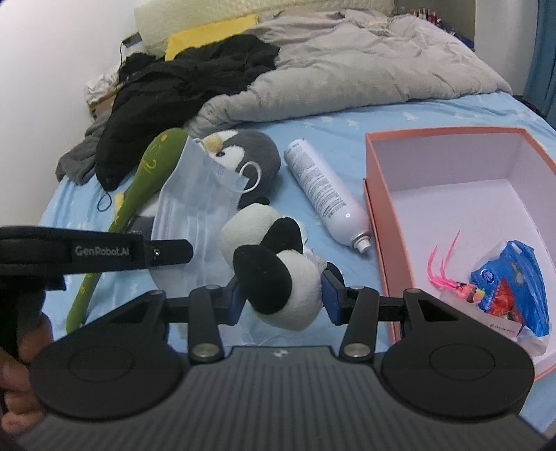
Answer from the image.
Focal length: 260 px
How far off is the point at x=280, y=82 from whoever took this picture? A rough figure will do.
Answer:
Roughly 54 cm.
Estimate how far from the lens the point at x=209, y=83 is. A rough figure will do.
Answer:
Roughly 56 cm.
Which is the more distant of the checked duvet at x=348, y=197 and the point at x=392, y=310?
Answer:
This photo doesn't show any checked duvet.
